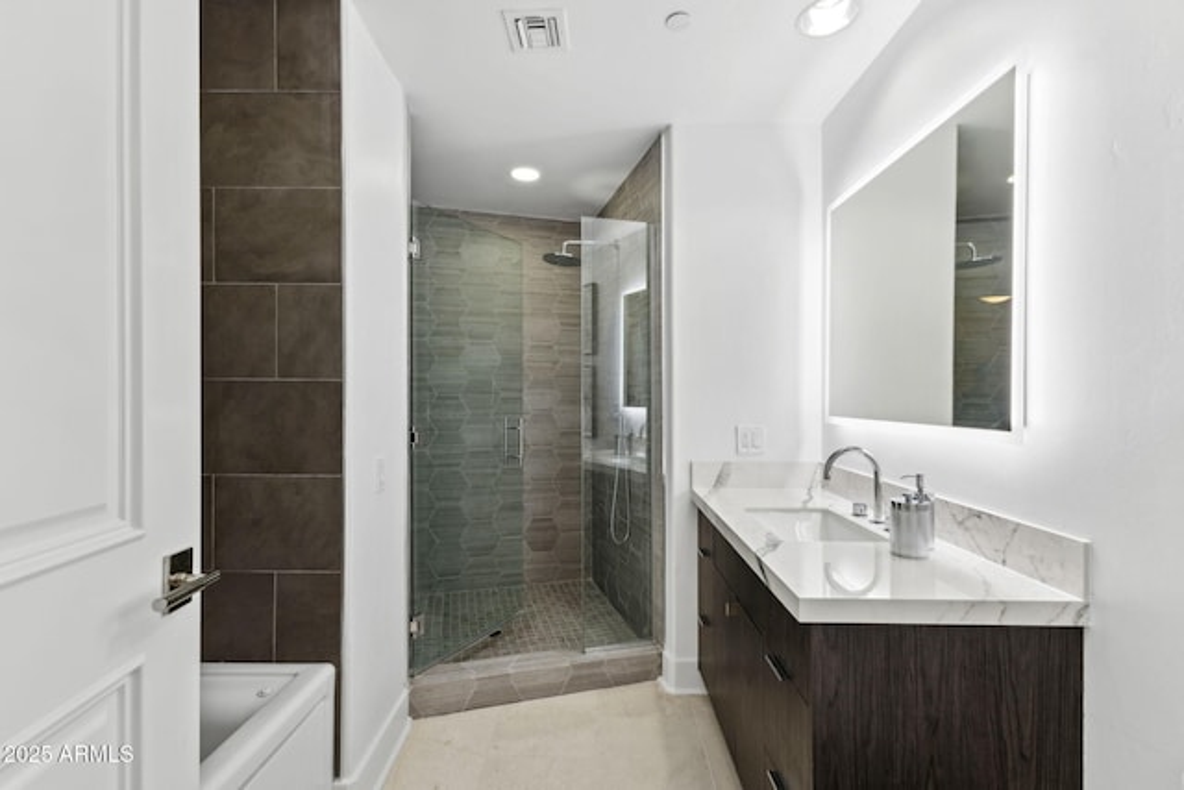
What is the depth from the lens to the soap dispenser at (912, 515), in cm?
142.9
